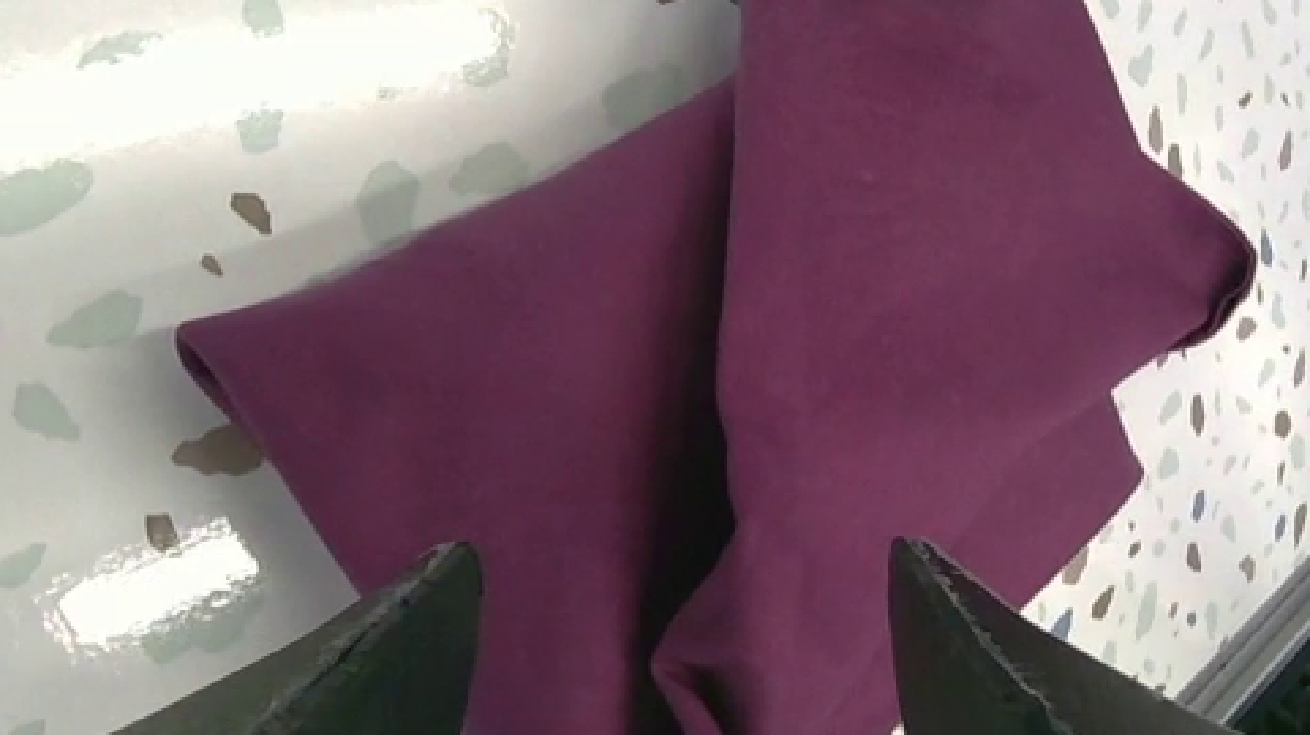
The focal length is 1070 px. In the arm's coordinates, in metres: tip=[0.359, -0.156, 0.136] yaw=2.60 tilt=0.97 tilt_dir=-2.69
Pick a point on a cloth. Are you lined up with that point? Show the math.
Cloth: at (826, 317)
Going straight down, the gripper lands at: (461, 480)
Error right in the picture ≈ 0.083 m
Error up in the picture ≈ 0.031 m
Picture right, in the arm's axes = (cos(yaw), sin(yaw)) = (cos(2.60), sin(2.60)) = (-0.857, 0.516)
Picture up, in the arm's axes = (-sin(yaw), cos(yaw)) = (-0.516, -0.857)
Move = error right × picture right + error up × picture up = 0.083 × (-0.857, 0.516) + 0.031 × (-0.516, -0.857) = (-0.087, 0.016) m
Goal = tip + move = (0.359, -0.156) + (-0.087, 0.016) = (0.272, -0.140) m
Distance to move = √((-0.087)² + 0.016²) = 0.088 m
Lined up (within 0.02 m)? 0.088 ≥ 0.02, so no
